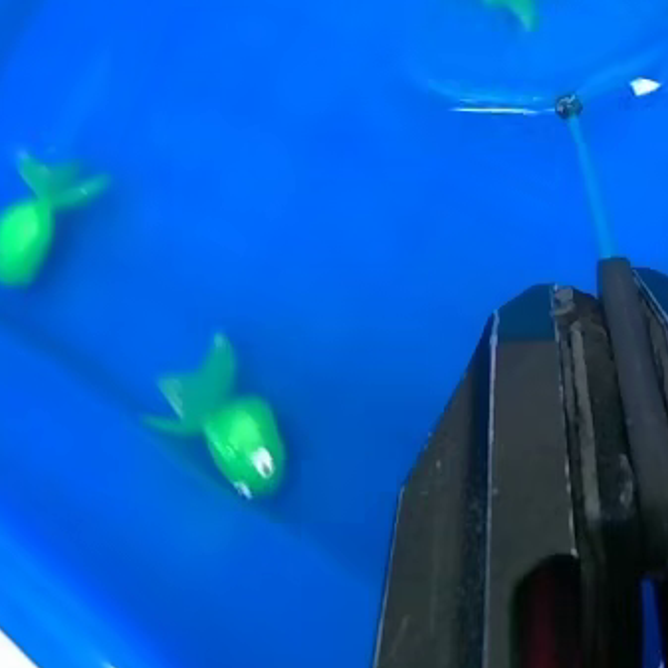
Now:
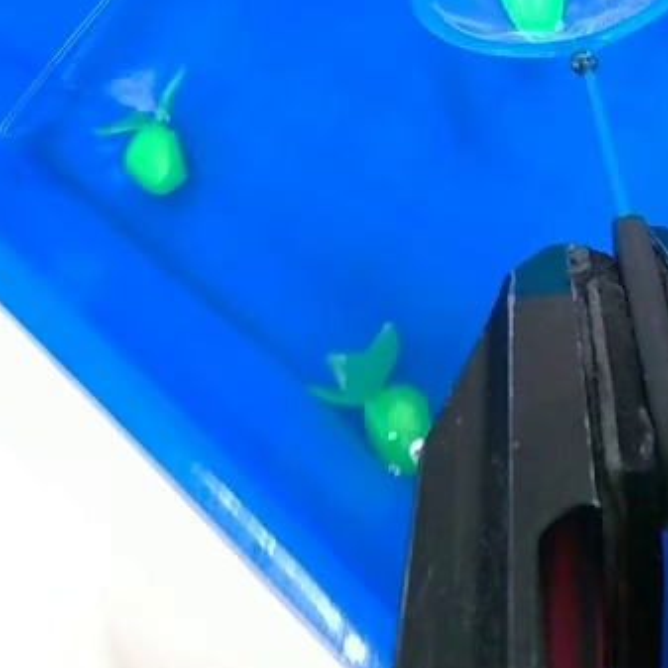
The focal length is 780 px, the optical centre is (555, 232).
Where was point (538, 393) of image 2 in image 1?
on the gripper
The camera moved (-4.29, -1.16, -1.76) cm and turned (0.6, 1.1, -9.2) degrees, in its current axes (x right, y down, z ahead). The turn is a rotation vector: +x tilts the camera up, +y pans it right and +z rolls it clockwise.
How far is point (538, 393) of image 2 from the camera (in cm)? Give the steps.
In image 1: it moves with the camera, so can't triangulate
Depth by eye ≈ 6.2 cm
